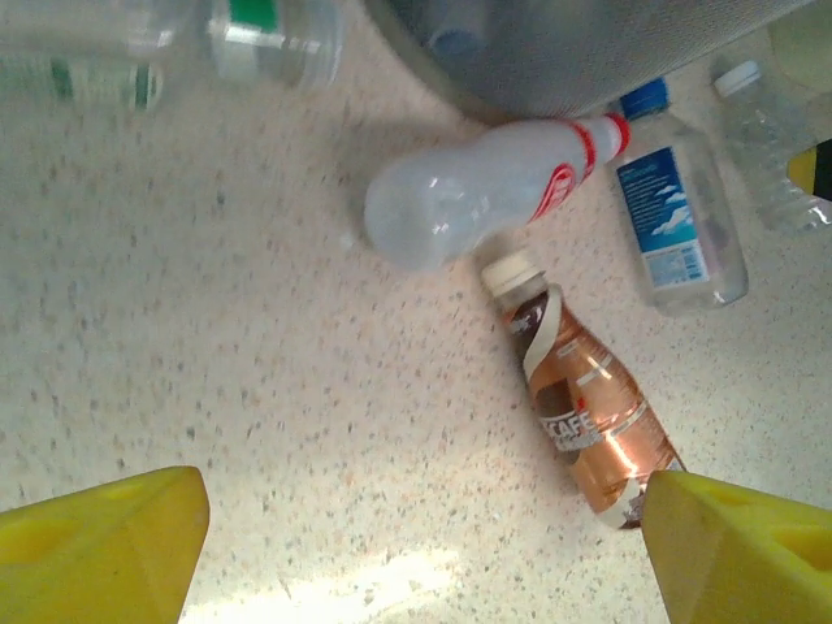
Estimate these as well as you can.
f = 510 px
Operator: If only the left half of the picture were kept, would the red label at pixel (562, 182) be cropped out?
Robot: yes
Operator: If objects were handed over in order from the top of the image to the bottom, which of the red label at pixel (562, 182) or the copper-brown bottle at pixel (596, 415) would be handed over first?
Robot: the red label
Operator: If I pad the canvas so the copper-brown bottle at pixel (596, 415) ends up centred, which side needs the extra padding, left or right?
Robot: right
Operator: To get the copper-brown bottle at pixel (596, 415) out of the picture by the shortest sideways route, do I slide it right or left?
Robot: right
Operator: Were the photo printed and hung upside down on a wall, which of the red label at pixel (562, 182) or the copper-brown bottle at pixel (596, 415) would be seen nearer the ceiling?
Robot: the copper-brown bottle
